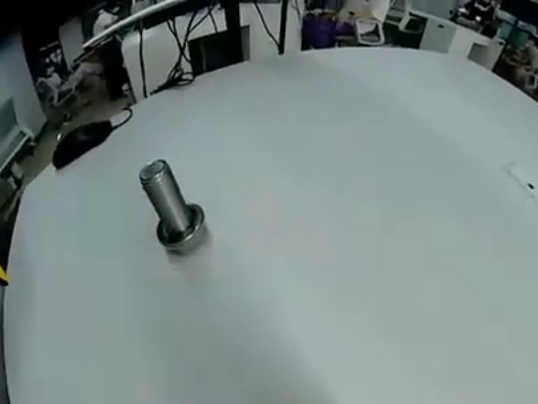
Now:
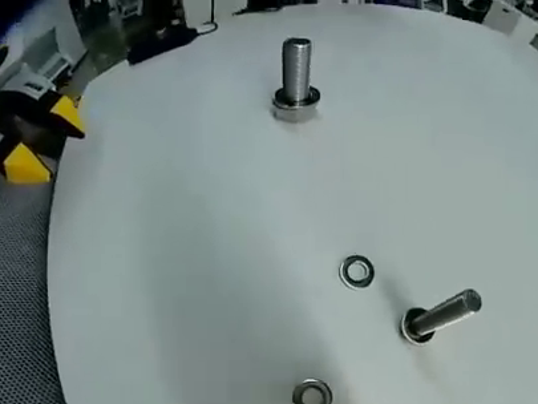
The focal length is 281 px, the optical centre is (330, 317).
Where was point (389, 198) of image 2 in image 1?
[290, 341]
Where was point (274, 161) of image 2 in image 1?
[168, 312]
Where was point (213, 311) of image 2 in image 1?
out of view
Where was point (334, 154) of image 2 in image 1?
[226, 292]
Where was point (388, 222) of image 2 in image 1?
[289, 374]
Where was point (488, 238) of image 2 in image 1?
[417, 356]
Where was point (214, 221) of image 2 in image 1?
[125, 391]
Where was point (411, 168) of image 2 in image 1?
[316, 288]
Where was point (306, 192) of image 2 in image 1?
[200, 350]
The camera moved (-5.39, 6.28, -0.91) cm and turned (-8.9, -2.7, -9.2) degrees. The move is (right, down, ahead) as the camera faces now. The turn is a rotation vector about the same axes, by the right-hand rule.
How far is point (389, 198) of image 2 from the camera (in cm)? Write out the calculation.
In image 1: (290, 341)
Lens distortion: too large to triangulate
Depth ≈ 16.9 cm
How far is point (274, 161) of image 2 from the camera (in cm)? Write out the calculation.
In image 1: (168, 312)
Lens distortion: too large to triangulate
Depth ≈ 16.8 cm
